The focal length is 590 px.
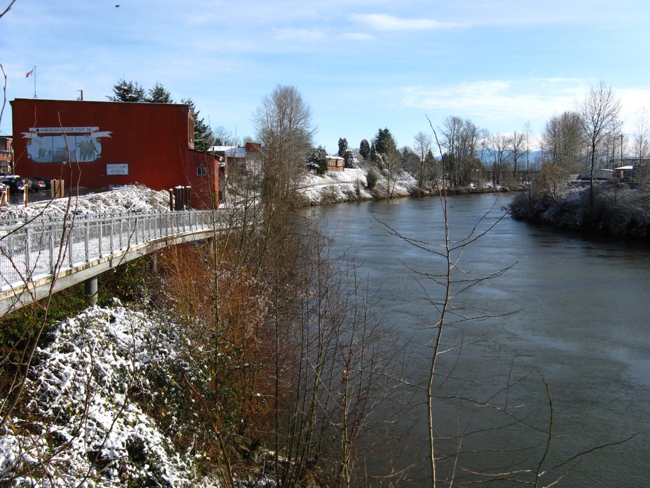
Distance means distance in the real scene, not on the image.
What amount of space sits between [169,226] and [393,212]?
37005mm

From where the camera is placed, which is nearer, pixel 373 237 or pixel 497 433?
pixel 497 433

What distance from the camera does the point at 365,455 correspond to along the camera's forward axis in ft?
29.9

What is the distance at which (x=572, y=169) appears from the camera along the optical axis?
175 ft

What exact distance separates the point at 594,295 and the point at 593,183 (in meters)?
29.9

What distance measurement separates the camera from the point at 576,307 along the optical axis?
18.8 meters

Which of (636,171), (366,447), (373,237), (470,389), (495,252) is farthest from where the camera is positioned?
(636,171)

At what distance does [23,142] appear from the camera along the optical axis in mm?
31328

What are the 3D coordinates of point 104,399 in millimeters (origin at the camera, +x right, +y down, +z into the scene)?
(-3072, 2171, 8273)

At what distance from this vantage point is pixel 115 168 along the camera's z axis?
109 ft

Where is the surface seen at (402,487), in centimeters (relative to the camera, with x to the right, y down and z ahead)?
(116, 366, 896)

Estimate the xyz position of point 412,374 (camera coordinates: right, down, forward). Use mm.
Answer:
(1791, 2676, 12188)

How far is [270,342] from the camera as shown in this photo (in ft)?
42.7

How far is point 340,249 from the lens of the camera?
1136 inches

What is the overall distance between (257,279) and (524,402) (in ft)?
19.3

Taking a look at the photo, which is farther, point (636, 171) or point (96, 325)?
point (636, 171)

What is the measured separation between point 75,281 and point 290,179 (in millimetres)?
28881

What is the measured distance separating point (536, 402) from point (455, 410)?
5.73ft

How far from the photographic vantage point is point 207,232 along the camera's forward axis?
891 inches

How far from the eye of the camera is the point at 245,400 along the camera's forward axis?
10492 millimetres

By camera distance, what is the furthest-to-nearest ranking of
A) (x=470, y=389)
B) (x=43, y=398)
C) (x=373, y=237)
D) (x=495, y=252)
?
(x=373, y=237) → (x=495, y=252) → (x=470, y=389) → (x=43, y=398)

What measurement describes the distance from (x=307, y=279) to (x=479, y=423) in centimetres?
421
